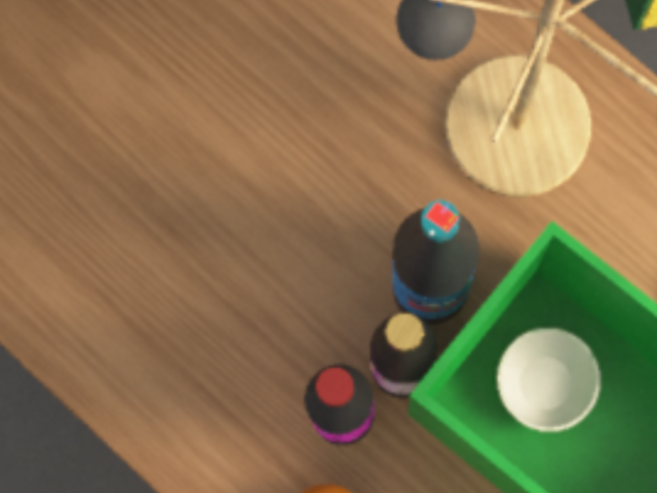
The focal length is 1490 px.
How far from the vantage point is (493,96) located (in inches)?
59.23

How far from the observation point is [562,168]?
148.6 centimetres

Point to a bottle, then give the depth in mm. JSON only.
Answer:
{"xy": [403, 354], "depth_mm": 1266}

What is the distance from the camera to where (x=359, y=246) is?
1.492m

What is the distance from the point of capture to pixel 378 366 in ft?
4.339

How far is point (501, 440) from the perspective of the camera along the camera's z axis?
1443 millimetres
